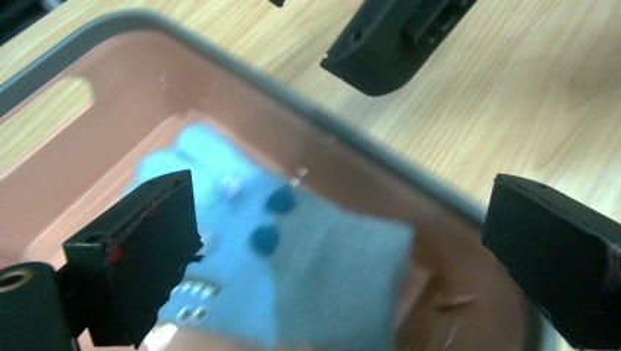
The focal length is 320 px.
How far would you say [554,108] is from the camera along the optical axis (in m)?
0.230

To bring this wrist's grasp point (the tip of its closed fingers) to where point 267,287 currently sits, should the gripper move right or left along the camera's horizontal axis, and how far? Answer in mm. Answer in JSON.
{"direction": "left", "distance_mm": 29}

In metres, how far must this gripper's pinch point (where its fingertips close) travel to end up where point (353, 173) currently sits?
0.043

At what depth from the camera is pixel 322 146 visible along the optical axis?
158 millimetres

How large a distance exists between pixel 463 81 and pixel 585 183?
4.24 inches

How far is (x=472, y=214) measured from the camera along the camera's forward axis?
117 millimetres

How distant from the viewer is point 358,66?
80mm

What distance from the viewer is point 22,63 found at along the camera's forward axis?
31.1cm

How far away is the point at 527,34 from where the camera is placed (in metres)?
0.262

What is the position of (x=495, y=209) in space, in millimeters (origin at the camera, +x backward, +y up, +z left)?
(-90, -10, -53)

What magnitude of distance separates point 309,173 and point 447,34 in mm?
123

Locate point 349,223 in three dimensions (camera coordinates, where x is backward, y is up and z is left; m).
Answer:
(-0.145, -0.021, -0.018)

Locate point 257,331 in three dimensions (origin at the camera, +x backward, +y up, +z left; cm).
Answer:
(-13.9, -6.8, 2.4)

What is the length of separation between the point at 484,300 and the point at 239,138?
0.594 ft

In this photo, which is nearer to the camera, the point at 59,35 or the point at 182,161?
the point at 182,161

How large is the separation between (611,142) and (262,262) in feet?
0.802

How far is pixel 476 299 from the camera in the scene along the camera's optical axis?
5.87 inches

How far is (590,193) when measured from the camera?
20.1 centimetres

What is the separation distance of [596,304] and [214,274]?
132 mm

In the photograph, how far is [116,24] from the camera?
0.617ft

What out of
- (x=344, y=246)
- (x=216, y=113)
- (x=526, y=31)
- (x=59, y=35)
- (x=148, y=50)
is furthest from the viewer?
(x=59, y=35)

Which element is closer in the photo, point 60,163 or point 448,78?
point 60,163

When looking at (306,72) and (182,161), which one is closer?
(182,161)

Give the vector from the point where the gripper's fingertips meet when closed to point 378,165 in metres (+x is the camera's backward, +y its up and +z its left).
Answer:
(-0.022, 0.012, -0.019)

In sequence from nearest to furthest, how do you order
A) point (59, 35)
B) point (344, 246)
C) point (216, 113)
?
point (344, 246), point (216, 113), point (59, 35)

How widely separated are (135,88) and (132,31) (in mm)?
42

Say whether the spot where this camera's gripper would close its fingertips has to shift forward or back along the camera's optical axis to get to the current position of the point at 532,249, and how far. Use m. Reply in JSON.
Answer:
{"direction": "back", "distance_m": 0.036}
